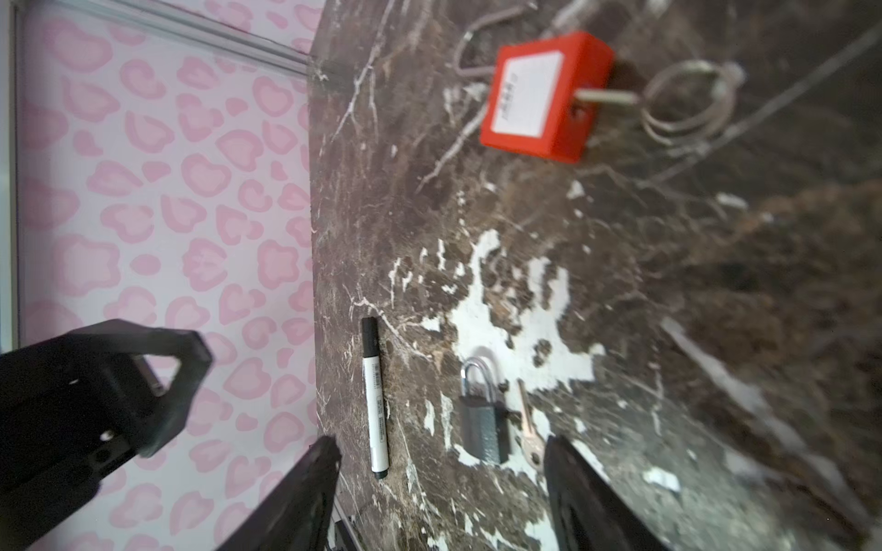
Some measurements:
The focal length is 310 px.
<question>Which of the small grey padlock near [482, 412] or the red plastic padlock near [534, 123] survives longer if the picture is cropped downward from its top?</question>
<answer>the small grey padlock</answer>
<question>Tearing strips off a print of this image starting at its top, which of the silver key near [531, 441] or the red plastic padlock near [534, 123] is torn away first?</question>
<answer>the red plastic padlock</answer>
